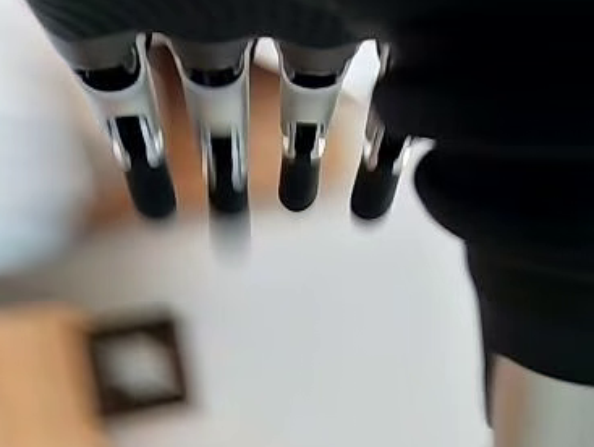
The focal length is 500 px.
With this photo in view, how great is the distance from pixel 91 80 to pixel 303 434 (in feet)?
2.19

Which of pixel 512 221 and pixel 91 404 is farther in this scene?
pixel 91 404

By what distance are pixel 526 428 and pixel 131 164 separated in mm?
129

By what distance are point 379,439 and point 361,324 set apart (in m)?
0.17

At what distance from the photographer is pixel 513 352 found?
83mm

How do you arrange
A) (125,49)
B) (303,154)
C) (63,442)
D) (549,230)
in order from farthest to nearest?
(63,442), (303,154), (125,49), (549,230)

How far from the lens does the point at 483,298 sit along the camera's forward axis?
8.3cm

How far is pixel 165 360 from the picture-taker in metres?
0.72

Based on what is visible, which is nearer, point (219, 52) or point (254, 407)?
point (219, 52)

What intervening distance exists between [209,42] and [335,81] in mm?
67

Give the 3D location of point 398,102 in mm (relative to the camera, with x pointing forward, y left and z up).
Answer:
(68, -13, 15)

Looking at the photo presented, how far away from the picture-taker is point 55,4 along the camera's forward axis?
81mm

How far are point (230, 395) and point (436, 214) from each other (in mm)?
693

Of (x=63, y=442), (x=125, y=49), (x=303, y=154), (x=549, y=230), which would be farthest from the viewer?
(x=63, y=442)

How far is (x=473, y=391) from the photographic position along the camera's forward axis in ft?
2.27

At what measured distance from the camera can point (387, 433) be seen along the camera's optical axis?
0.69m

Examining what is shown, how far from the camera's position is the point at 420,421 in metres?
0.69

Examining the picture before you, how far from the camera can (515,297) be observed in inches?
3.03

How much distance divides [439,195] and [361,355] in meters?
0.66

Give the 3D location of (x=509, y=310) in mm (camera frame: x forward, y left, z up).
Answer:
(79, -34, -14)

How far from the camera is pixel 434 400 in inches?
27.33

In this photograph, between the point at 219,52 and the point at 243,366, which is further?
the point at 243,366

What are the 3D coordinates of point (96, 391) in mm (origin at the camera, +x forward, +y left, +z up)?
(710, 292, -243)
